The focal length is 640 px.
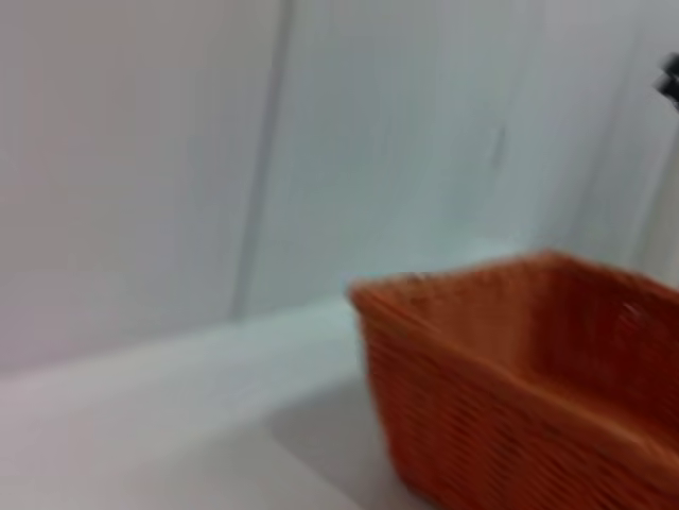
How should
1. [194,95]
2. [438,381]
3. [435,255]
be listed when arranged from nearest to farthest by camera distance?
[438,381], [194,95], [435,255]

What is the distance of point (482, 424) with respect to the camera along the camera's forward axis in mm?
339

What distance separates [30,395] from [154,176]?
0.163m

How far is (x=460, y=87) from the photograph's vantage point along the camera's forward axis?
671mm

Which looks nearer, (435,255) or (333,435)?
(333,435)

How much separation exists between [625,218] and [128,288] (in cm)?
100.0

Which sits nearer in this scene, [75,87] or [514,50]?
[75,87]

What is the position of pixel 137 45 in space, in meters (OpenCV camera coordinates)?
(-0.122, -0.134, 0.409)

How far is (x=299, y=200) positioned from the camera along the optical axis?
56.9 cm

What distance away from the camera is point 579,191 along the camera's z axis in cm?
99.9

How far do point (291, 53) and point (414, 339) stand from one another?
0.843 feet

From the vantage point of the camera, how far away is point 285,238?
1.889 feet

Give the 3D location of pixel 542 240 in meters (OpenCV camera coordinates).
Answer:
(0.315, -0.026, 0.973)

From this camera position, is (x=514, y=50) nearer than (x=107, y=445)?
No

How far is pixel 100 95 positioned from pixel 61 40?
0.128 ft

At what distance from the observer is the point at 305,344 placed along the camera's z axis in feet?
1.780

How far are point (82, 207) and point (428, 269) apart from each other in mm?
442

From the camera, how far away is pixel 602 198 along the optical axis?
1.074m

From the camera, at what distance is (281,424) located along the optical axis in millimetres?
433

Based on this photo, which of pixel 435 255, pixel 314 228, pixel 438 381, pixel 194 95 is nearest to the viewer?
pixel 438 381

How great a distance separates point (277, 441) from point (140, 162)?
208 millimetres

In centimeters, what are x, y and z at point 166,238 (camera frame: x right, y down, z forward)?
(-12.4, -1.4, 48.4)

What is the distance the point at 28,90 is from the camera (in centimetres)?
37.4
